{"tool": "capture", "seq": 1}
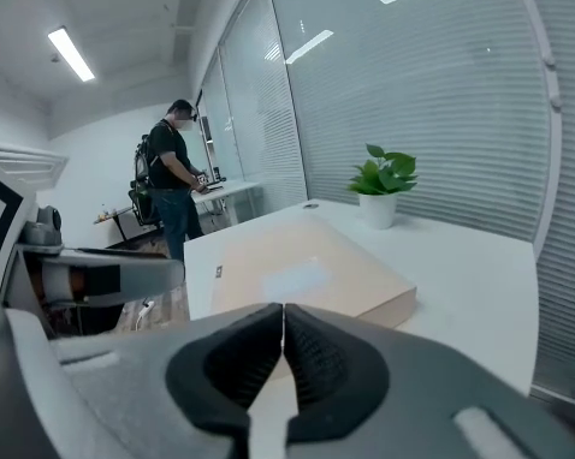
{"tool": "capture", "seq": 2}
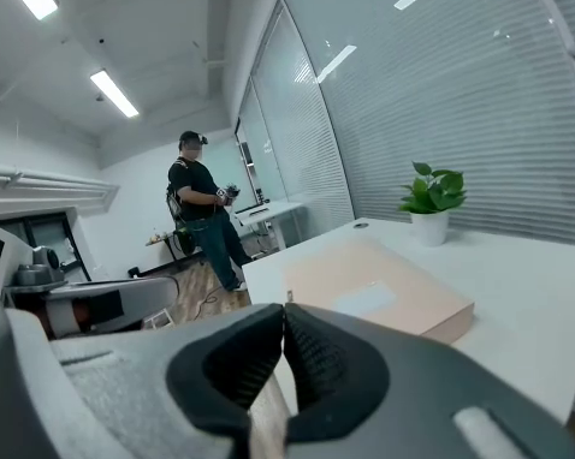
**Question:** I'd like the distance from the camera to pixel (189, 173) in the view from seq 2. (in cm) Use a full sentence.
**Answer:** Along the camera's viewing axis, pixel (189, 173) in the view from seq 2 is 140.7 cm out.

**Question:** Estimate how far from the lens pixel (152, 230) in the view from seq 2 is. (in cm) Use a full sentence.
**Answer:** Judging by eye, pixel (152, 230) in the view from seq 2 is 337.3 cm from the camera.

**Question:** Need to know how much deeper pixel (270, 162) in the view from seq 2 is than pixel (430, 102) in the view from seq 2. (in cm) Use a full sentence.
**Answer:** The difference in camera distance, pixel (270, 162) in the view from seq 2 minus pixel (430, 102) in the view from seq 2, is 172.0 cm.

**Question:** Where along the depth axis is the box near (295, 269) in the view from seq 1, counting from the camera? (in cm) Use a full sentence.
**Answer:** Relative to the camera, the box near (295, 269) in the view from seq 1 sits at a depth of 26.2 cm.

